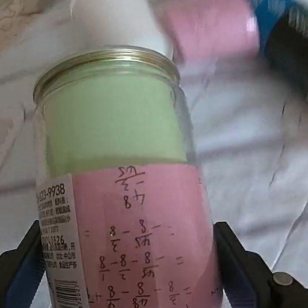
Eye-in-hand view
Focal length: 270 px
Question: Looking at this photo, what's the depth of pixel (286, 59) in inches?
Answer: The camera sees pixel (286, 59) at a depth of 7.1 in.

Question: the round quilted table seen at (288, 207) further than 3 in from cam
Answer: Yes

Question: how far away is pixel (129, 70) from the camera in this shot
(Unit: inches)
Answer: Pixel (129, 70) is at a depth of 3.7 in.

Question: What distance is pixel (302, 203) from the camera at in inches?
Answer: The scene depth at pixel (302, 203) is 6.6 in.

Question: how far away is pixel (80, 67) from the round quilted table seen at (288, 207)
(Unit: inches)
Answer: The round quilted table seen at (288, 207) and pixel (80, 67) sit about 6.1 in from each other.

